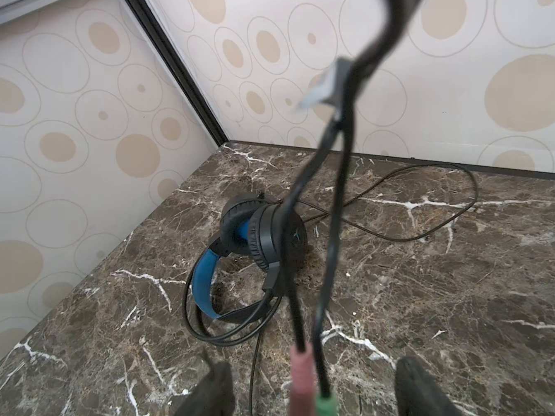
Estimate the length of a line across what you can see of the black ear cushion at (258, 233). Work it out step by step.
Physical span ≈ 7.6 cm
Edges: (257, 264), (260, 208)
Apparent span = √((260 − 257)² + (264 − 208)²) = 56 px
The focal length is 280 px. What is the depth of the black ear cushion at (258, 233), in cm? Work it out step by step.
Distance from the camera = focal length × physical span ÷ apparent span = 280 × 7.6 ÷ 56 = 38.0 cm
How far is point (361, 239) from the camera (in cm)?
44.0
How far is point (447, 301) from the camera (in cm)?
33.8
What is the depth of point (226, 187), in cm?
67.4
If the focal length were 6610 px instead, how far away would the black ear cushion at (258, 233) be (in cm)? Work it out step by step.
Distance from the camera = focal length × physical span ÷ apparent span = 6610 × 7.6 ÷ 56 = 897.1 cm
